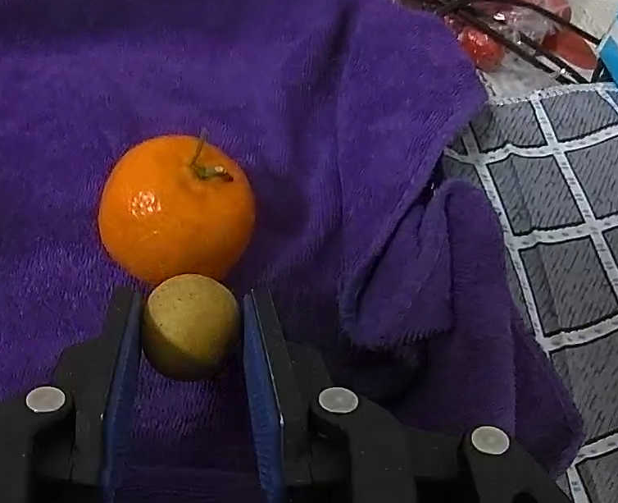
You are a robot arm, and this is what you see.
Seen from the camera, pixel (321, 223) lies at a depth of 16.2 cm.
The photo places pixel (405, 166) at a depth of 15.3 cm.
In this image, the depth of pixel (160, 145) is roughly 12.9 cm.
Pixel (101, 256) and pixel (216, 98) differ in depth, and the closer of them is pixel (101, 256).
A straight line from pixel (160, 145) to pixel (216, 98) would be 7.1 cm long.
